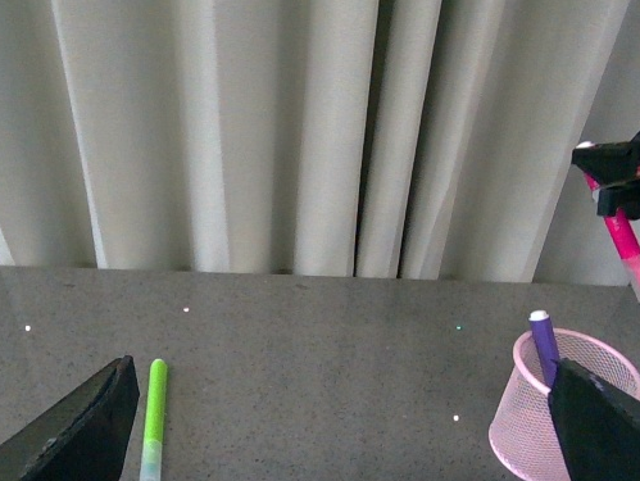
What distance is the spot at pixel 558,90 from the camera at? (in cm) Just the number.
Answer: 57.3
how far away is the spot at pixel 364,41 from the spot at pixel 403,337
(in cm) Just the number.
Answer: 31.1
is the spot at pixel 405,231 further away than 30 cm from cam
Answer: yep
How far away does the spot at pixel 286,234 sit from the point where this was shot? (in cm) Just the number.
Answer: 66.9
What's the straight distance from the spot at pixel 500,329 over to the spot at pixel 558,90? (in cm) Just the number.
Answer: 26.9
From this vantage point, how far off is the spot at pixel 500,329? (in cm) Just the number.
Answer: 59.6
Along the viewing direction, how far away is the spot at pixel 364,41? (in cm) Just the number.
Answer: 52.2
